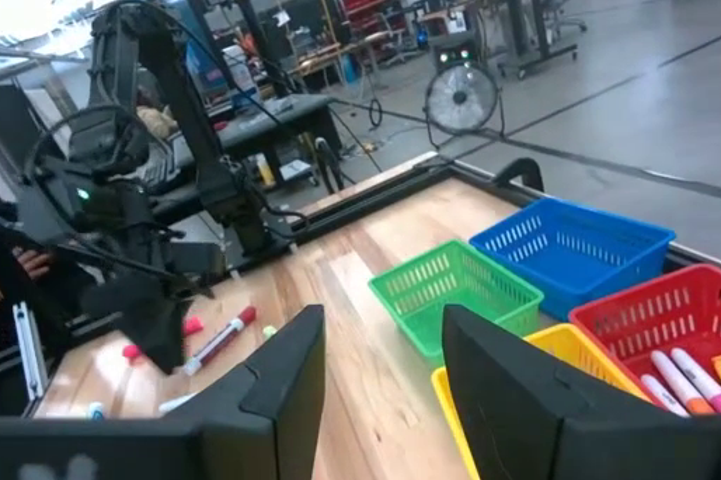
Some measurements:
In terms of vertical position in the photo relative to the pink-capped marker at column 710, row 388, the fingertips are further up.
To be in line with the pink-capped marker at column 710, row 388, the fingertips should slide 23.7 centimetres to the right.
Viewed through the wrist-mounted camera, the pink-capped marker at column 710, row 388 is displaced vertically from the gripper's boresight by 14.2 centimetres down.
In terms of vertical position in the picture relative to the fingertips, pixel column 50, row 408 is further down.
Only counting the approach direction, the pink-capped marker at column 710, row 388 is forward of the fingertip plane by 15.3 centimetres.
